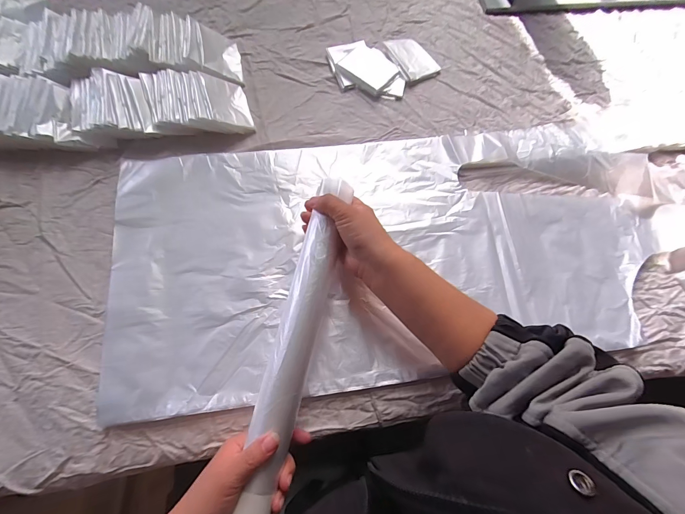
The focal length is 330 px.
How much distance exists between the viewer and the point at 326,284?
1.129 ft

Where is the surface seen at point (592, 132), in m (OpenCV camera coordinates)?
(0.362, -0.180, 0.476)

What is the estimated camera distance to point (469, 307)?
30.5 centimetres

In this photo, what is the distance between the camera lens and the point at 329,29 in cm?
54.3

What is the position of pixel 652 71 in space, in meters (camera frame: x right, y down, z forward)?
(0.516, -0.308, 0.548)

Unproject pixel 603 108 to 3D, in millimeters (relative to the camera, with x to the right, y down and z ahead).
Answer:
(405, -231, 511)

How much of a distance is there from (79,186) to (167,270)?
6.71 inches

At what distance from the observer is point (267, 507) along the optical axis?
0.281 metres

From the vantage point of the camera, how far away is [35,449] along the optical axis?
32.4cm

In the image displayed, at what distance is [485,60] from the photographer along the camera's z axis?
543 mm

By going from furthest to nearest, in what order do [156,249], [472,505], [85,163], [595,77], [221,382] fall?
[595,77] → [85,163] → [156,249] → [221,382] → [472,505]

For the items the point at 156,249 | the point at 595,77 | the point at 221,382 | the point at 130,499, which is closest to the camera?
the point at 221,382

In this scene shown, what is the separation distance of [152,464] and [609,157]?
26.34 inches

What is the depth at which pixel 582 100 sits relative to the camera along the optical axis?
51.8 cm

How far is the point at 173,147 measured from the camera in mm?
448

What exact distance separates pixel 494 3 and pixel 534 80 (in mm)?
182

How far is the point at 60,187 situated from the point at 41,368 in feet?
0.725

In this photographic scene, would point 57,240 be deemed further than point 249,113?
No

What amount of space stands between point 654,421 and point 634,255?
288 mm

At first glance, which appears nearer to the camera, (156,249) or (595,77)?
(156,249)

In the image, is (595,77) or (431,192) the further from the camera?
(595,77)

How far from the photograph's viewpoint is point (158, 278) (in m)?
0.379

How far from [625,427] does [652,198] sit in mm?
364
